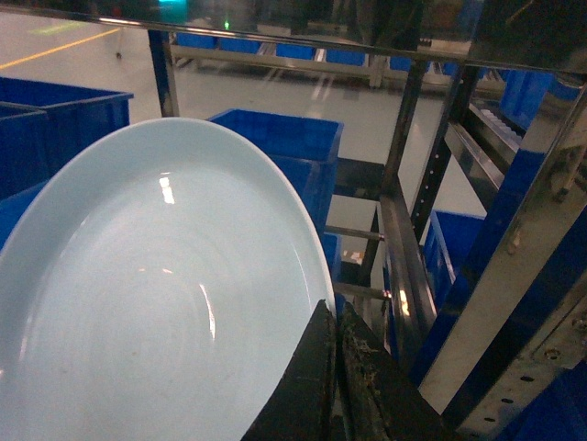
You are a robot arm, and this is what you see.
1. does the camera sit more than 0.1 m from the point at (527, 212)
yes
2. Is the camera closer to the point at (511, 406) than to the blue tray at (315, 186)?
yes
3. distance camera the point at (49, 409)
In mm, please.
147 mm
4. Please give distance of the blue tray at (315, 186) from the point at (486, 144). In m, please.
0.430 m
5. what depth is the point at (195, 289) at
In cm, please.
14.5 cm
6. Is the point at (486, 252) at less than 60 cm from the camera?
yes
